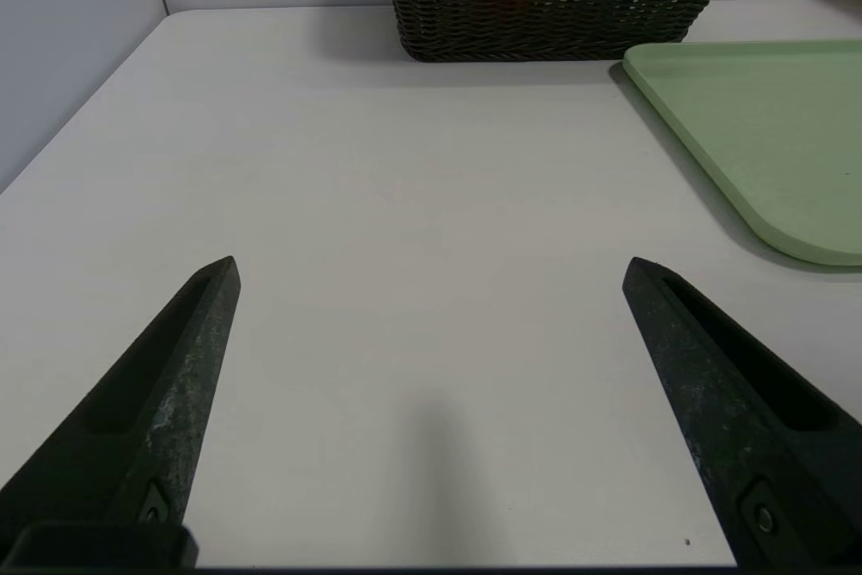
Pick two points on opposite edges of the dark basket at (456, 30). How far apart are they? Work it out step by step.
Real size ≈ 23.1 cm
Edge pixels: (398, 30), (686, 30)
Size in the image = 686 - 398 = 288 px
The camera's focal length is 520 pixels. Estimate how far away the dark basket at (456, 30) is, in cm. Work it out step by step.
Distance = focal length * real size / size in the image = 520 * 23.1 / 288 = 41.7 cm
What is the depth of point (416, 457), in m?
0.191
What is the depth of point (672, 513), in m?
0.173
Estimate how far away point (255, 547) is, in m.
0.171
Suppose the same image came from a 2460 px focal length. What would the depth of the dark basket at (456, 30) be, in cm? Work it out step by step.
Distance = focal length * real size / size in the image = 2460 * 23.1 / 288 = 197.3 cm
